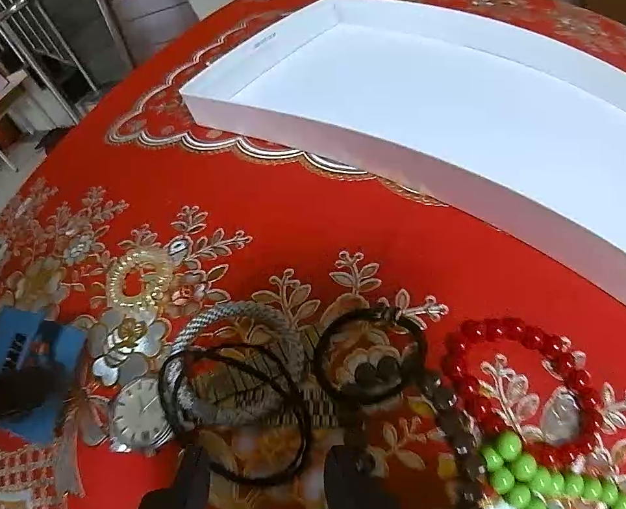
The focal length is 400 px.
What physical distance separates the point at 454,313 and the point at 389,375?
0.132ft

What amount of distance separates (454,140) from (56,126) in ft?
9.100

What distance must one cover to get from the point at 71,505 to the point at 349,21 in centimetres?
44.5

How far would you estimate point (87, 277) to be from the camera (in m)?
0.219

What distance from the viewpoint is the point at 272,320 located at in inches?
6.89

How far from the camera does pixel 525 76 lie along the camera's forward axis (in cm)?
26.8

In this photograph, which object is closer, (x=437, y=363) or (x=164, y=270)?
(x=437, y=363)

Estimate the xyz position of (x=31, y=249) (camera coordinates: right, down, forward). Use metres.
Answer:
(-0.212, -0.016, 0.254)

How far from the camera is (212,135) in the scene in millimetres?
278

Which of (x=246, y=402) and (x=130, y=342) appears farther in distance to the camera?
(x=130, y=342)

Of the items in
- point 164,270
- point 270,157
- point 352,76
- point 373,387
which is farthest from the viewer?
point 352,76

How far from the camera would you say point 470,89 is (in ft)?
0.852

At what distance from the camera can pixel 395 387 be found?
14.9 cm

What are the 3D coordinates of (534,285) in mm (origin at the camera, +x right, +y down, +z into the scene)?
(103, 8, 166)

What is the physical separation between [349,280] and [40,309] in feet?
0.634

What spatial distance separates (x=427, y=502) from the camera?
0.120 metres

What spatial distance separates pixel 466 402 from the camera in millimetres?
138

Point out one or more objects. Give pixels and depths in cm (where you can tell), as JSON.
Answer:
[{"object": "grey braided bracelet", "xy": [232, 310]}, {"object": "white tray", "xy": [386, 147], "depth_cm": 19.4}, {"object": "gold ring ornament", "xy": [141, 282]}]
